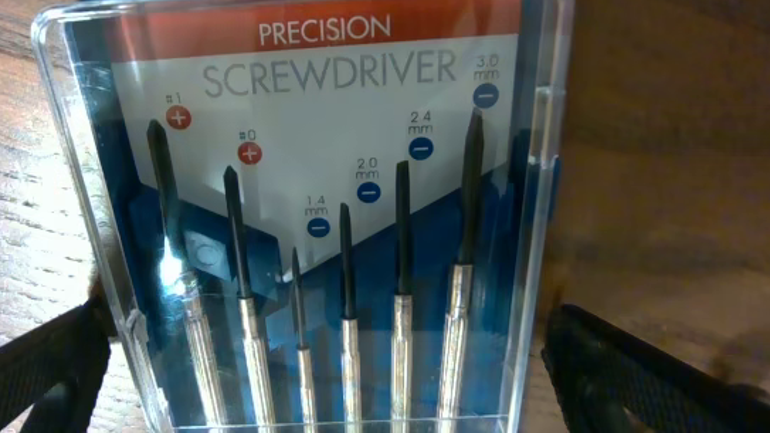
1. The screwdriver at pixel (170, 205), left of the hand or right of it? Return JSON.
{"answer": "left"}
